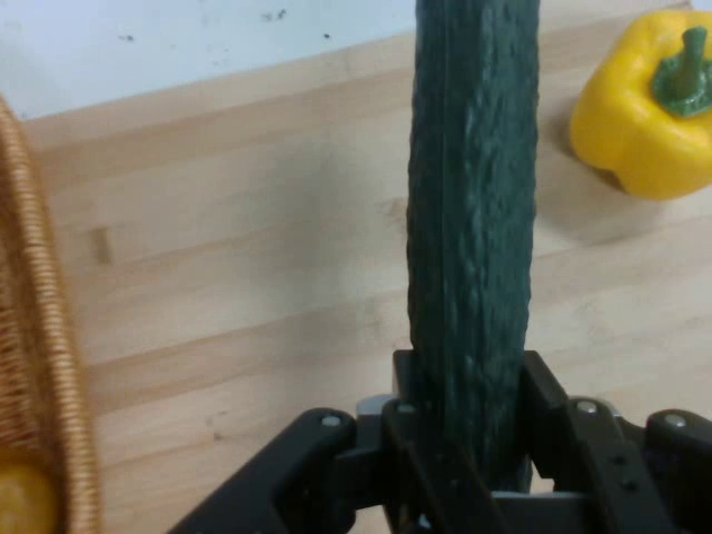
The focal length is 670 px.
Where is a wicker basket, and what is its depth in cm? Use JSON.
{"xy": [35, 335], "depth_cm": 29.0}
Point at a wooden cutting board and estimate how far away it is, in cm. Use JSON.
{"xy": [246, 256], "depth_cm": 33.8}
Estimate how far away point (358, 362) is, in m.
0.326
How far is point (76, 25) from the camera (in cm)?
37.4
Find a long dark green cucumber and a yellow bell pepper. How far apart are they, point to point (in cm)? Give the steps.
Long dark green cucumber: at (473, 223), depth ~ 15.0 cm
Yellow bell pepper: at (644, 106), depth ~ 28.0 cm
Difference across the image ~ 10.9 cm
Depth difference = 28.0 - 15.0 = 13.0 cm
Total distance = sqrt(difference across the image**2 + depth difference**2) = sqrt(10.9**2 + 13.0**2) = 17.0 cm
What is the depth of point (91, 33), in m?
0.372
